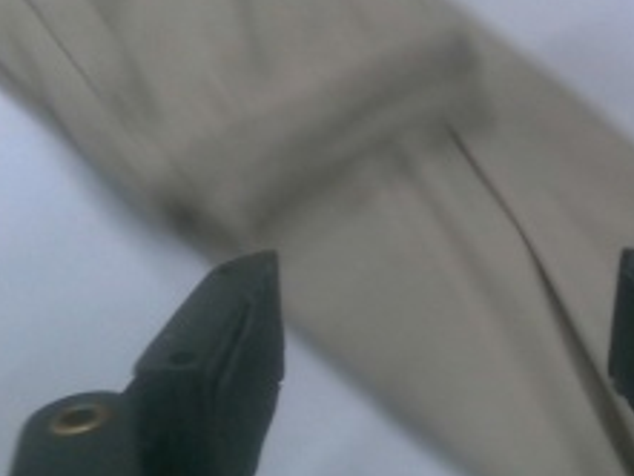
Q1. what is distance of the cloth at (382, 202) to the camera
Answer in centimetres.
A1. 21.3 cm or so.

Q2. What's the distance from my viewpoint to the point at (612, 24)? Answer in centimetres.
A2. 30.1 cm from the camera.

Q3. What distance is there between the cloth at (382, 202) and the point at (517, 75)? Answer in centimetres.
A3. Just about 10.2 cm.

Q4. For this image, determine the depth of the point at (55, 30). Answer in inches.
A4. Estimated at 9.7 in.

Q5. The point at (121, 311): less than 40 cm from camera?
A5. Yes

